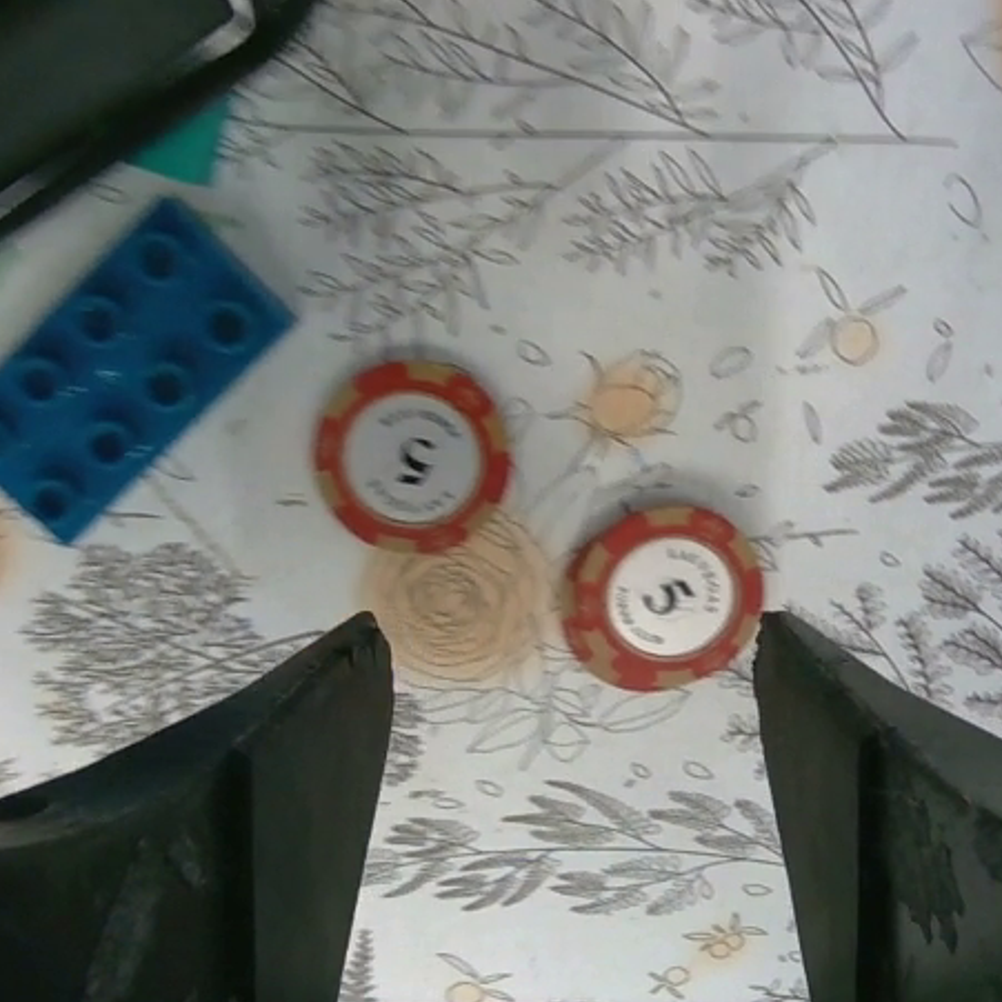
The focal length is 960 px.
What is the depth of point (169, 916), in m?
0.070
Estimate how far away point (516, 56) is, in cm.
17.5
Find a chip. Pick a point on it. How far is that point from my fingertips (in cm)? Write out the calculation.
Where the fingertips would meet: pixel (572, 636), depth ≈ 14.9 cm
Chip: pixel (407, 441), depth ≈ 19.2 cm
Forward = object depth − fingertip depth = 19.2 − 14.9 = 4.3 cm
Right of the fingertips ≈ -3.3 cm
Down from the fingertips ≈ -3.4 cm
Straight-line distance = √(forward² + right² + down²) = √(4.3² + (-3.3)² + (-3.4)²) = 6.4 cm
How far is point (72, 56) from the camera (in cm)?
13.6
